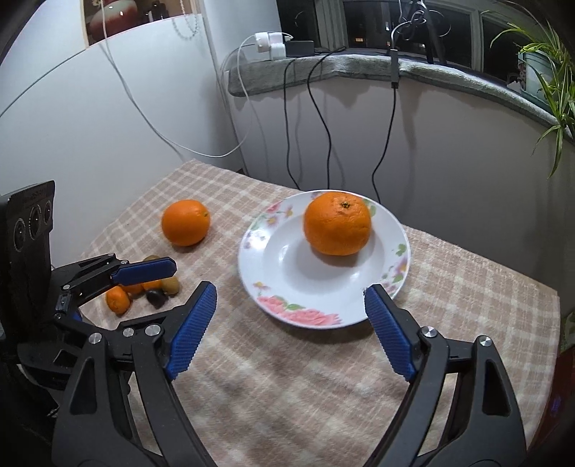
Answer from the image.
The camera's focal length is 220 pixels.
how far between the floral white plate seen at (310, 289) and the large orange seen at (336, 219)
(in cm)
~7.5 cm
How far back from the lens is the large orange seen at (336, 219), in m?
~0.207 m
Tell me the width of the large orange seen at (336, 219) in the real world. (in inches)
~2.7 in
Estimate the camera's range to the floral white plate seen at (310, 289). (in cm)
~21.8 cm
